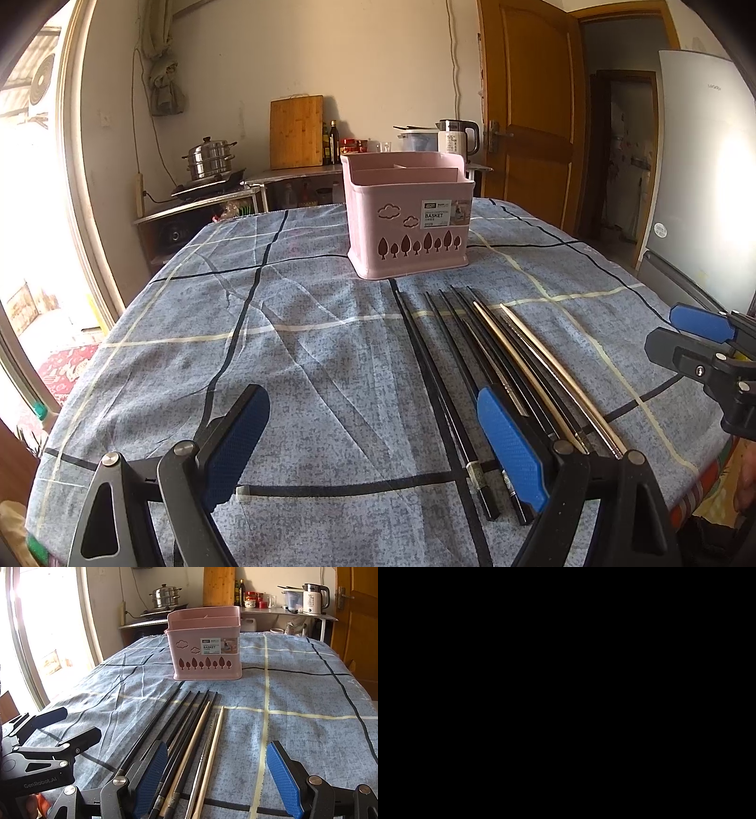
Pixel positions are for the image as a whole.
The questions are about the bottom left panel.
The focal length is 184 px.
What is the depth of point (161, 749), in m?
0.102
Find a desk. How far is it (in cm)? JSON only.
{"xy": [320, 688], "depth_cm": 31.4}
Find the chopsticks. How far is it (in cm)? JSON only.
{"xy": [184, 743], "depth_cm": 23.3}
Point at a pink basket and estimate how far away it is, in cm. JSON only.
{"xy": [206, 646], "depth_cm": 34.6}
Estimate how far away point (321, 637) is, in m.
1.145
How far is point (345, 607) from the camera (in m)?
1.030
